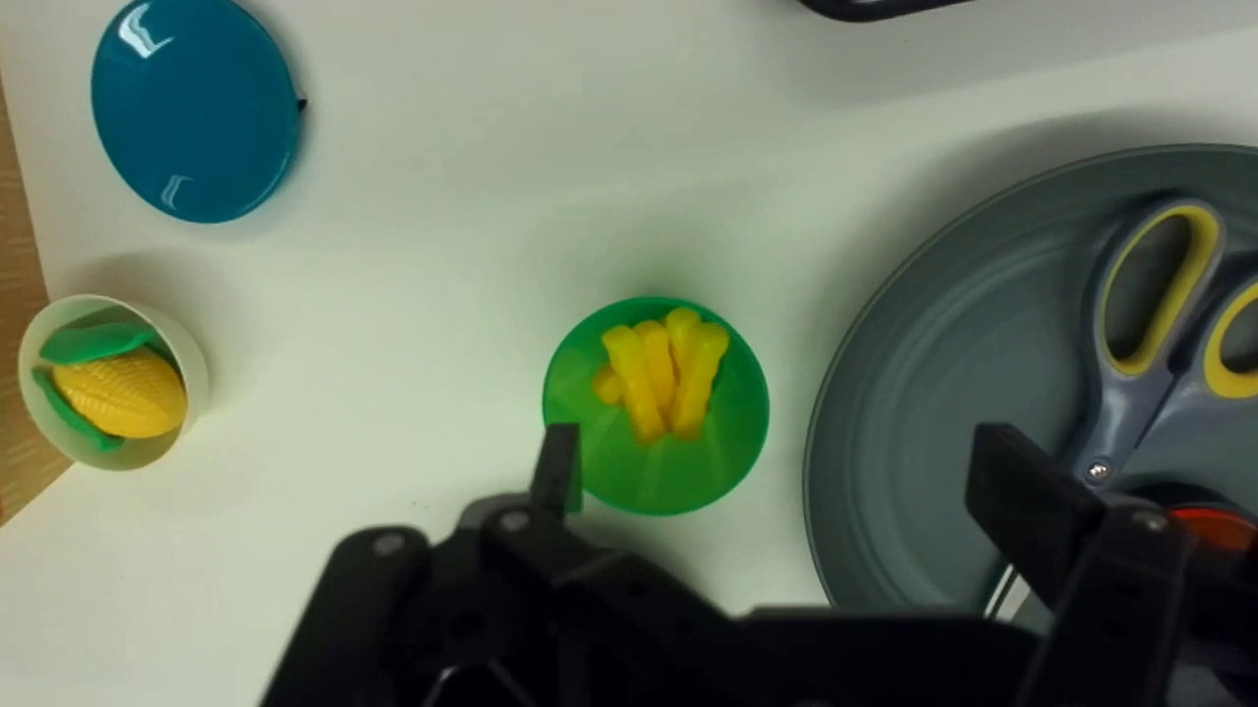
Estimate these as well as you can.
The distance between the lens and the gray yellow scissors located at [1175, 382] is 27.5 centimeters.
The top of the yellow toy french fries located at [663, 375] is 5.1 centimeters above the tabletop.
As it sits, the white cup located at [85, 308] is 4.1 centimeters tall.
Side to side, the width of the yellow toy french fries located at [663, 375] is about 4.1 centimeters.
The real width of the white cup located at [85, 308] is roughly 8.0 centimeters.
